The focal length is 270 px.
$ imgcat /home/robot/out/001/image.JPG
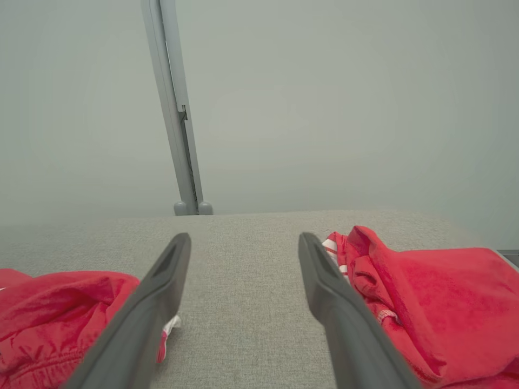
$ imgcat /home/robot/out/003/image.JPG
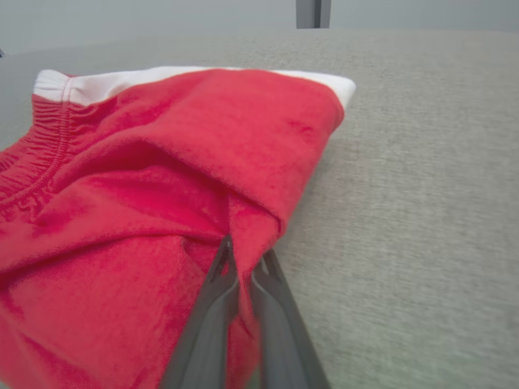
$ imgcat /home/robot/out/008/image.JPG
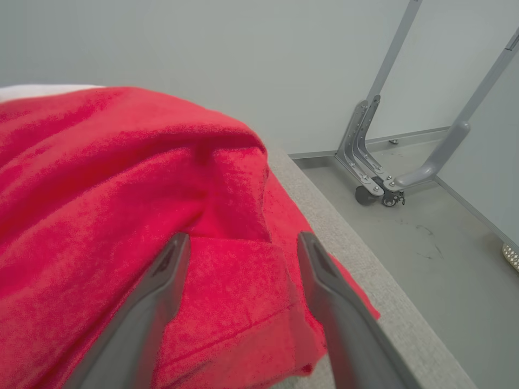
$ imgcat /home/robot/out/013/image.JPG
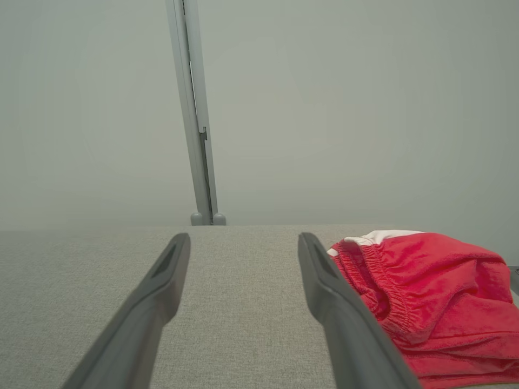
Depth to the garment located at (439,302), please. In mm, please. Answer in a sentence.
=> The garment located at (439,302) has a depth from the camera of 232 millimetres.
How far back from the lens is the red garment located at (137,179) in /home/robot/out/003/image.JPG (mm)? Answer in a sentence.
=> The camera depth at the red garment located at (137,179) in /home/robot/out/003/image.JPG is 119 millimetres.
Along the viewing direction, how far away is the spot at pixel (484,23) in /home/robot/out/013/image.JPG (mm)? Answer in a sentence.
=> The depth of the spot at pixel (484,23) in /home/robot/out/013/image.JPG is 634 millimetres.
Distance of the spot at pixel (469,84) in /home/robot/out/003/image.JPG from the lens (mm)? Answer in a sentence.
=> From the lens, the spot at pixel (469,84) in /home/robot/out/003/image.JPG is about 180 millimetres away.
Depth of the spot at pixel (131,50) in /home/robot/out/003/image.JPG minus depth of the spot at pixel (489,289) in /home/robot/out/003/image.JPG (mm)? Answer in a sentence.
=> Depth-wise, the spot at pixel (131,50) in /home/robot/out/003/image.JPG exceeds the spot at pixel (489,289) in /home/robot/out/003/image.JPG by 210 millimetres.
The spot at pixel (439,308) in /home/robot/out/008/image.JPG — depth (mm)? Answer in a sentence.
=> Relative to the camera, the spot at pixel (439,308) in /home/robot/out/008/image.JPG sits at a depth of 569 millimetres.
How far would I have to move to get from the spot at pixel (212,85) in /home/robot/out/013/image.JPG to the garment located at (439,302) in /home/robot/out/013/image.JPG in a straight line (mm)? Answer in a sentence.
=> From the spot at pixel (212,85) in /home/robot/out/013/image.JPG to the garment located at (439,302) in /home/robot/out/013/image.JPG it is 659 millimetres.
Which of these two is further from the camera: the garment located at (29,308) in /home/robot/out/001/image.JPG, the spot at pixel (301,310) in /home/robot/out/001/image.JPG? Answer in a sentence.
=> Of the garment located at (29,308) in /home/robot/out/001/image.JPG and the spot at pixel (301,310) in /home/robot/out/001/image.JPG, the more distant from the viewpoint is the spot at pixel (301,310) in /home/robot/out/001/image.JPG.
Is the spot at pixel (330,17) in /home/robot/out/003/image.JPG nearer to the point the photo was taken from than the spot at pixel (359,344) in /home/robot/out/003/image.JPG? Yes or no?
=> No
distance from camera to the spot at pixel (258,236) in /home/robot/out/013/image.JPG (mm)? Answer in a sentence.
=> The picture puts the spot at pixel (258,236) in /home/robot/out/013/image.JPG at a depth of 471 millimetres.
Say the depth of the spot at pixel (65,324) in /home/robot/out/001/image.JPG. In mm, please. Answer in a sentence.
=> The distance from the camera to the spot at pixel (65,324) in /home/robot/out/001/image.JPG is 170 millimetres.
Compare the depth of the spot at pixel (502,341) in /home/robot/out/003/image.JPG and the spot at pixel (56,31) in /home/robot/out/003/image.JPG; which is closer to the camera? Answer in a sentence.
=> When the spot at pixel (502,341) in /home/robot/out/003/image.JPG and the spot at pixel (56,31) in /home/robot/out/003/image.JPG are compared by distance to the camera, the closer is the spot at pixel (502,341) in /home/robot/out/003/image.JPG.
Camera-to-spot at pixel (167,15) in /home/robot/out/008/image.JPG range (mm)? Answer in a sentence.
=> The picture puts the spot at pixel (167,15) in /home/robot/out/008/image.JPG at a depth of 502 millimetres.
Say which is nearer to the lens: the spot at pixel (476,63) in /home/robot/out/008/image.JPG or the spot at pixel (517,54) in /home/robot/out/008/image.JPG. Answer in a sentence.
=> Of the spot at pixel (476,63) in /home/robot/out/008/image.JPG and the spot at pixel (517,54) in /home/robot/out/008/image.JPG, the lower depth value goes to the spot at pixel (517,54) in /home/robot/out/008/image.JPG.
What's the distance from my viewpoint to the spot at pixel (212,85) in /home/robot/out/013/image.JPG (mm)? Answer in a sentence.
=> Along the camera's viewing axis, the spot at pixel (212,85) in /home/robot/out/013/image.JPG is 699 millimetres out.
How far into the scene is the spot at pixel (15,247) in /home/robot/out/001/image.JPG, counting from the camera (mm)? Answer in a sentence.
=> The camera is separated from the spot at pixel (15,247) in /home/robot/out/001/image.JPG by 365 millimetres.
